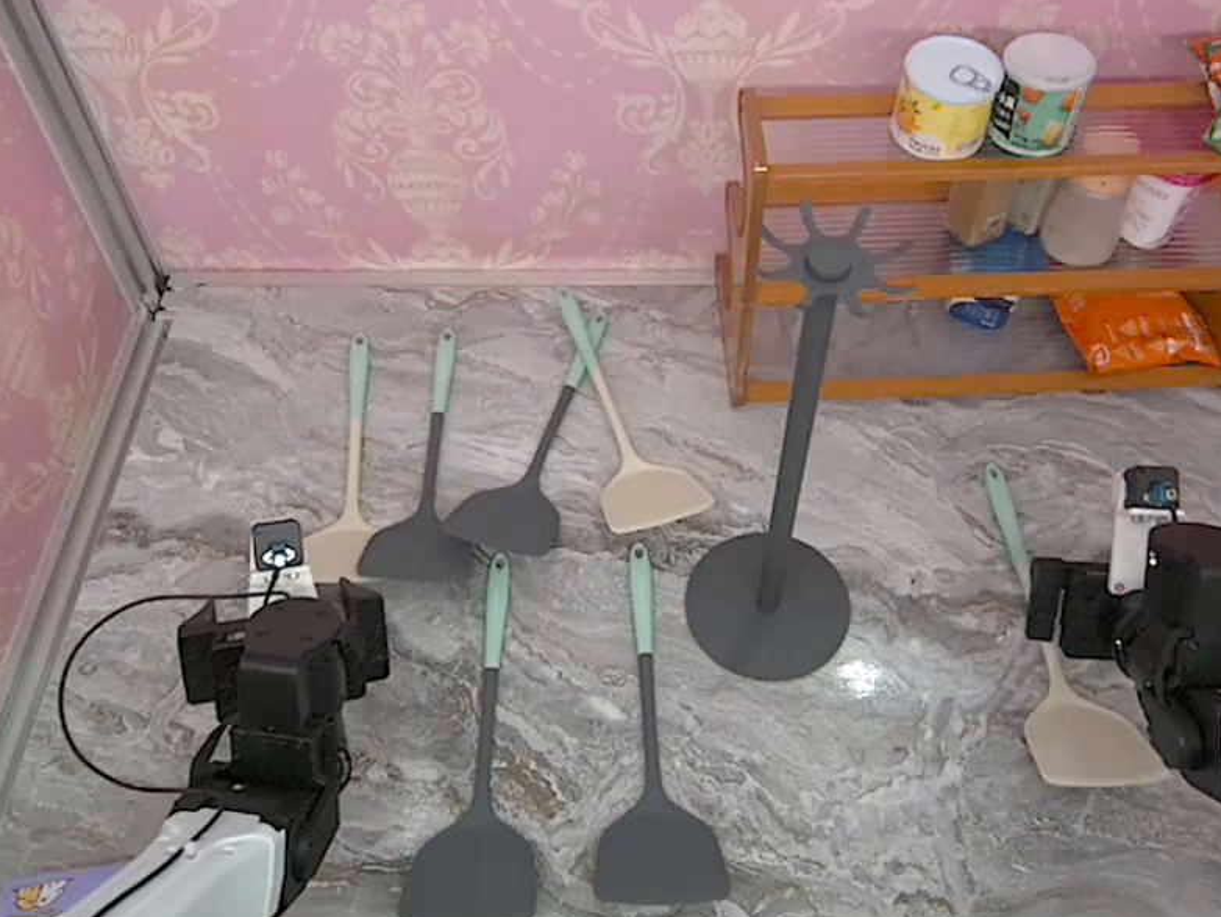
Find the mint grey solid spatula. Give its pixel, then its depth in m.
(665, 850), 0.835 m
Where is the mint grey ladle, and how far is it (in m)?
(478, 867), 0.855 m
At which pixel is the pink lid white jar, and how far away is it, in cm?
(1084, 217), 100.7 cm
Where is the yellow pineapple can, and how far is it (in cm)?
(943, 108), 87.6 cm
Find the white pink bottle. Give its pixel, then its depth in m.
(1157, 199), 0.985 m
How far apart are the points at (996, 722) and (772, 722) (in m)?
0.179
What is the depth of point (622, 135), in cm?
111.6
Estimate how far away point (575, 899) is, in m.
0.840
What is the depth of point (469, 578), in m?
0.995
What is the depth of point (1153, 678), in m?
0.747
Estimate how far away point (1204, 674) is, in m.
0.718
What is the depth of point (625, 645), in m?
0.963
